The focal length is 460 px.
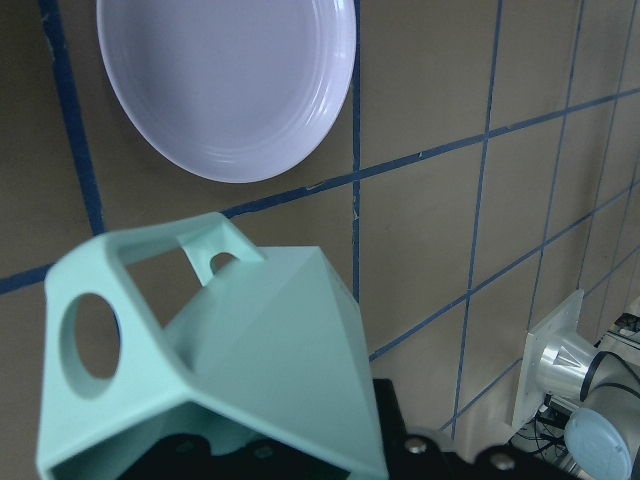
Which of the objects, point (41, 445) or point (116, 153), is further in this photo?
point (116, 153)

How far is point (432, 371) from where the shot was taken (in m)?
0.698

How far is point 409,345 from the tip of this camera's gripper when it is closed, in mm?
487

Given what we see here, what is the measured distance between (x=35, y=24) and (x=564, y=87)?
719 mm

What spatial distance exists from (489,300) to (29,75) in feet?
2.275

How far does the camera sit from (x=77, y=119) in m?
0.279

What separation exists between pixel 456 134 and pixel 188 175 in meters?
0.347

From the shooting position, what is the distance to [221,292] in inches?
5.80

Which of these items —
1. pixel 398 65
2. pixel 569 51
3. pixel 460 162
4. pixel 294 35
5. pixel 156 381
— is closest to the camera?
pixel 156 381

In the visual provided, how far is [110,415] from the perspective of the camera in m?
0.102

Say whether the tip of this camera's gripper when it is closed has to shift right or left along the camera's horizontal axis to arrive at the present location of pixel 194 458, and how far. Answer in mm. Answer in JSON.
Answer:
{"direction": "left", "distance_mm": 42}

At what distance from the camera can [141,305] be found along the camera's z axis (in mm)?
113

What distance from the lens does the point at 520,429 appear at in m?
1.078

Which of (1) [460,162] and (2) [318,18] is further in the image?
(1) [460,162]

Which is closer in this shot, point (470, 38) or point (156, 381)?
point (156, 381)

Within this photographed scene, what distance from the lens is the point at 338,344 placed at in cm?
14.7

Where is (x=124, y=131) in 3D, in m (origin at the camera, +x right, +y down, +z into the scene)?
(-0.128, -0.071, 0.300)

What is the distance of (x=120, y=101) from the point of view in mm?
267

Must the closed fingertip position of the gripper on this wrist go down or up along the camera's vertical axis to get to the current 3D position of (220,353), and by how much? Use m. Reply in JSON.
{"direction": "up", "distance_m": 0.030}

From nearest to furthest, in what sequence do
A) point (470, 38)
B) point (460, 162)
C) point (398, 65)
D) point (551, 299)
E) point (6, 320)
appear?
point (6, 320)
point (398, 65)
point (470, 38)
point (460, 162)
point (551, 299)

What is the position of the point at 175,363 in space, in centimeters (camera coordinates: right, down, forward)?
(-3.3, 2.7, 10.4)

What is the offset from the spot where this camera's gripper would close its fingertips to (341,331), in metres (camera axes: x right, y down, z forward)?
(-0.006, -0.028, -0.007)

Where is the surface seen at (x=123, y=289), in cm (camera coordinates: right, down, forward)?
(-4.8, 1.2, 11.3)

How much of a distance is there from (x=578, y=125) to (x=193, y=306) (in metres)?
0.847

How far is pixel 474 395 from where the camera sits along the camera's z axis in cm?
83.8

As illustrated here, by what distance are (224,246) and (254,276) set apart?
0.030 metres

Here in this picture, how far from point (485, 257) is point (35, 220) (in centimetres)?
59.9
